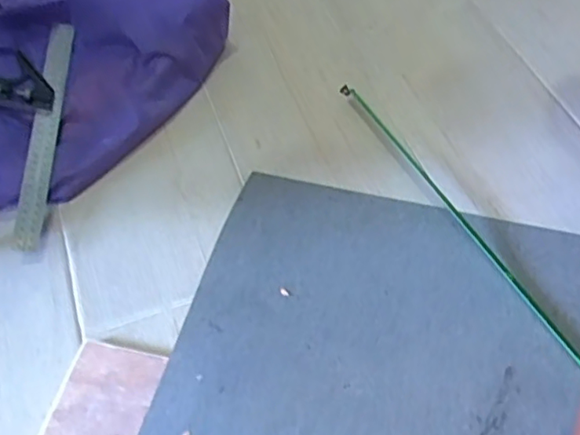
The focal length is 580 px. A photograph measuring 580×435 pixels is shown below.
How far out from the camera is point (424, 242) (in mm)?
599

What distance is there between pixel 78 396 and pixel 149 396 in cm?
6.3

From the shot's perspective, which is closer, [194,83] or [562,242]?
[562,242]

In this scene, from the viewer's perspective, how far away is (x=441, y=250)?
591 mm

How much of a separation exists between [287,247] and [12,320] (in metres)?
0.279

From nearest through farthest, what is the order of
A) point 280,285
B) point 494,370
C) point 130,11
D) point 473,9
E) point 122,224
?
point 494,370 < point 280,285 < point 122,224 < point 130,11 < point 473,9

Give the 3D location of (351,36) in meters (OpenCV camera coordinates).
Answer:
(0.082, -0.239, 0.796)

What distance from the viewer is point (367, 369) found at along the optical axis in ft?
1.686

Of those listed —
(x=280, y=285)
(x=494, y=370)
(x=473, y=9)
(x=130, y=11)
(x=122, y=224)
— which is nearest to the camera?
(x=494, y=370)

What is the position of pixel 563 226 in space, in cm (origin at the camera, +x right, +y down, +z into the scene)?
(28.8, 1.0, 60.7)

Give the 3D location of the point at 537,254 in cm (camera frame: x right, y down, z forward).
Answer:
(25.1, 3.8, 58.4)

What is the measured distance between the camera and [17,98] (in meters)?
0.666

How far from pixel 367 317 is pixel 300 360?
0.249 ft

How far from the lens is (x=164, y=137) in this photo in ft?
2.277

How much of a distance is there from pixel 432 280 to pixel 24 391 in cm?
39.8

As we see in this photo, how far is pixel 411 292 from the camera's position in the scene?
55.5cm

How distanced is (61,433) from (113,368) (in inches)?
2.70

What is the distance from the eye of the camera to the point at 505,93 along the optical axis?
0.724 m

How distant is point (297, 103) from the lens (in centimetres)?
74.8

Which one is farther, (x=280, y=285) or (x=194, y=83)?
(x=194, y=83)

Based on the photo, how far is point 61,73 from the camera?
2.288 ft

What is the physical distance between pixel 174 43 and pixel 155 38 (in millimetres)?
24

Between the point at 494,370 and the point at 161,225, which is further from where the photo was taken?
the point at 161,225
